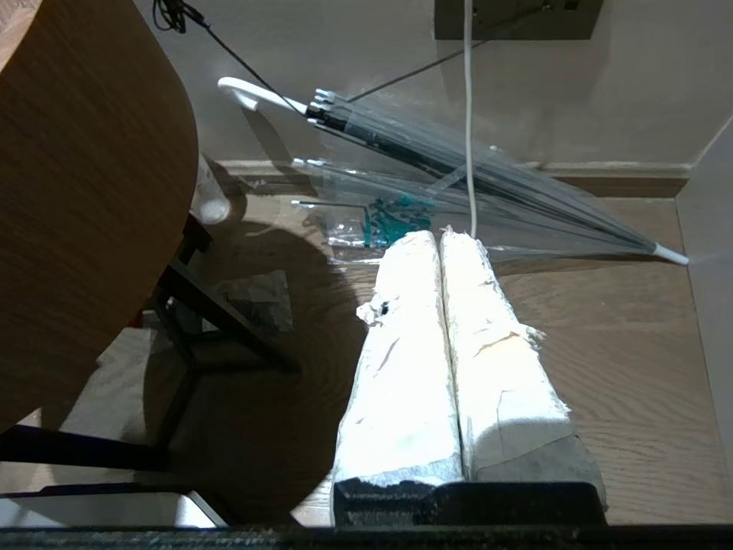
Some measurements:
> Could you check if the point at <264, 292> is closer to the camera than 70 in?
yep
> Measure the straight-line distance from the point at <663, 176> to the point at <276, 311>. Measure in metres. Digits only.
0.651
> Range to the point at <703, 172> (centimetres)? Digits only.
70.0
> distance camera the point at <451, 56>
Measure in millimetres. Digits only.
583
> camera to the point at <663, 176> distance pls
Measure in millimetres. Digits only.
753
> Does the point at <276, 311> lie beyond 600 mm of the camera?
yep
